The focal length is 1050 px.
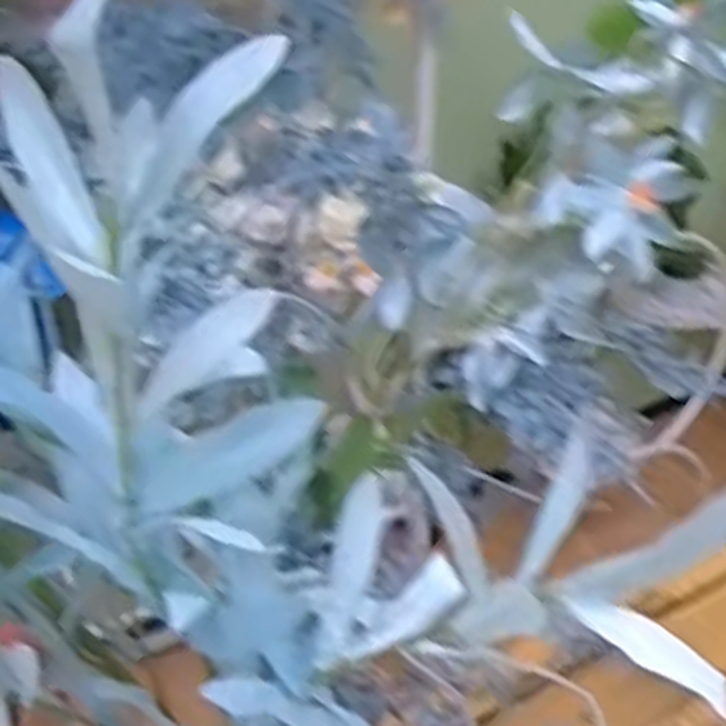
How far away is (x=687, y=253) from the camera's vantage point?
1.84 m

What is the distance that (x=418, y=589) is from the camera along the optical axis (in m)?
0.37

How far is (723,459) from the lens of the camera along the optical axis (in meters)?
2.05

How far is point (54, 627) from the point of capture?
0.42 meters

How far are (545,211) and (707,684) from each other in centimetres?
27.1

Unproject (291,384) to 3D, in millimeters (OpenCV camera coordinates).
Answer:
(-37, 10, 534)

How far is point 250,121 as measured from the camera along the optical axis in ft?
1.50

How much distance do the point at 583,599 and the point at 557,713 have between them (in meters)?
0.68

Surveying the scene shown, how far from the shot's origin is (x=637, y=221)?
1.678 ft

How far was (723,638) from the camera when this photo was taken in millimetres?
991

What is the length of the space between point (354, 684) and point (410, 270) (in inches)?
8.08

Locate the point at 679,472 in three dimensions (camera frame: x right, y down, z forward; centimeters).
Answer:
(57.2, 19.4, 195.9)

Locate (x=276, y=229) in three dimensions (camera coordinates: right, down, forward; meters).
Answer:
(-0.042, -0.065, 0.506)

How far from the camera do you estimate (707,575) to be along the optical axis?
1.06 meters

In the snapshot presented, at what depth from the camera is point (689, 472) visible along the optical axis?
6.463ft
